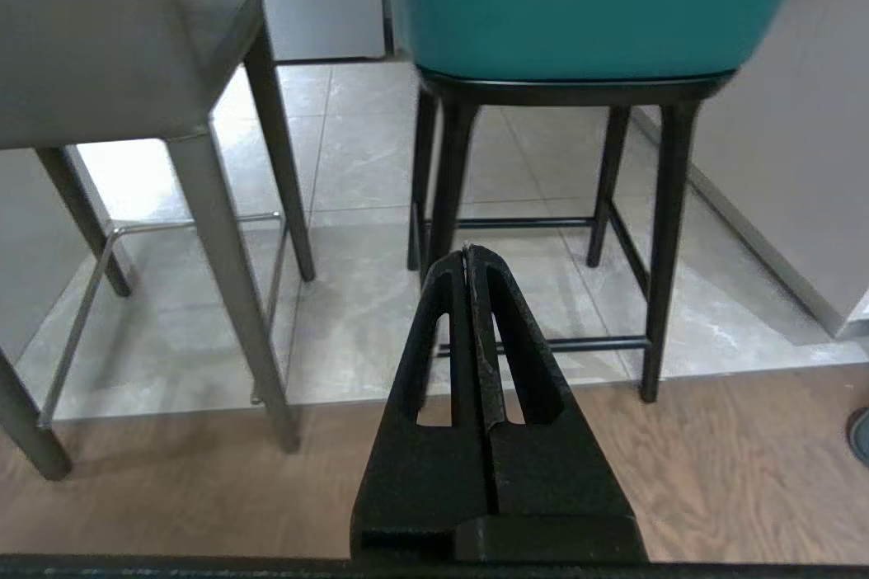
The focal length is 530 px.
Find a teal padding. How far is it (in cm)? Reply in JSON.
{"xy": [481, 31], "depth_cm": 49.5}
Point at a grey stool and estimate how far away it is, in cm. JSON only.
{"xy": [45, 68], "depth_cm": 43.2}
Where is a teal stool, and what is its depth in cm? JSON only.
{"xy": [617, 48], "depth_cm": 50.5}
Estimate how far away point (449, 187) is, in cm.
66.3
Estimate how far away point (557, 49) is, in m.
0.504
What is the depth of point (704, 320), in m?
1.034
